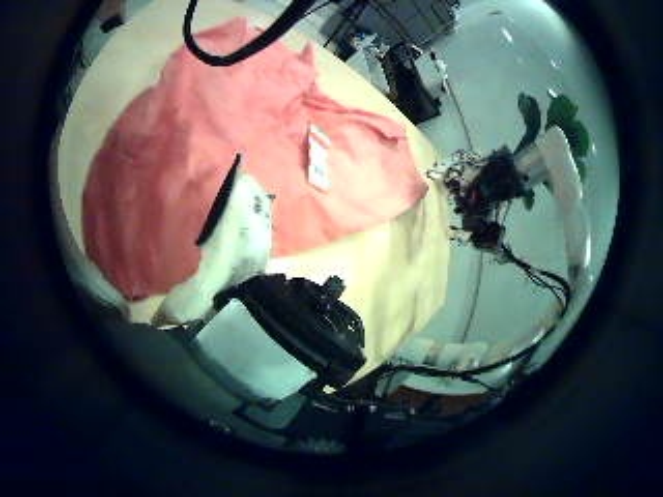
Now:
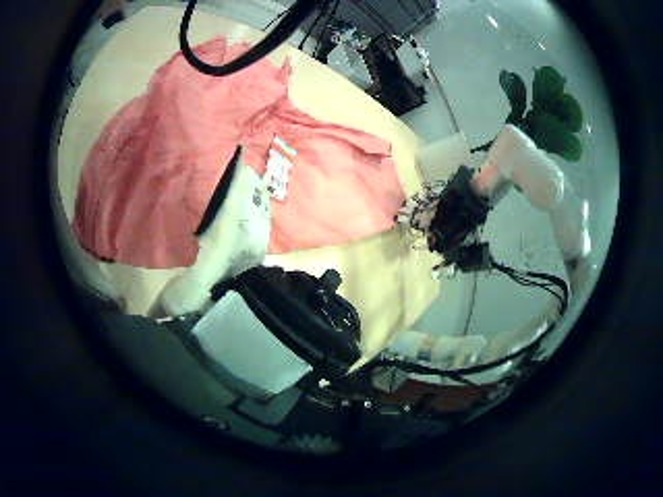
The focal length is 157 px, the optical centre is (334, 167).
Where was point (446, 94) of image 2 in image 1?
[461, 108]
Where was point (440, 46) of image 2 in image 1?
[457, 59]
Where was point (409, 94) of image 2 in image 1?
[425, 105]
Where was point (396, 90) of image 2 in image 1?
[413, 101]
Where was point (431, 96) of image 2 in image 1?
[447, 108]
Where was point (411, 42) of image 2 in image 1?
[430, 54]
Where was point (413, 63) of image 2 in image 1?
[431, 75]
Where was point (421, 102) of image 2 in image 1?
[436, 113]
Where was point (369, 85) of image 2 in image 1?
[387, 93]
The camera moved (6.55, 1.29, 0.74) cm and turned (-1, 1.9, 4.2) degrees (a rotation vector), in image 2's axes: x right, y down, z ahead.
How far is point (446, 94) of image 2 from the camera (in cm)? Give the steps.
In image 1: (461, 108)
Lens distortion: too large to triangulate
Estimated depth ≈ 108.8 cm
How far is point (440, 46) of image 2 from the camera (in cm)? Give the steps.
In image 1: (457, 59)
Lens distortion: too large to triangulate
Estimated depth ≈ 112.0 cm
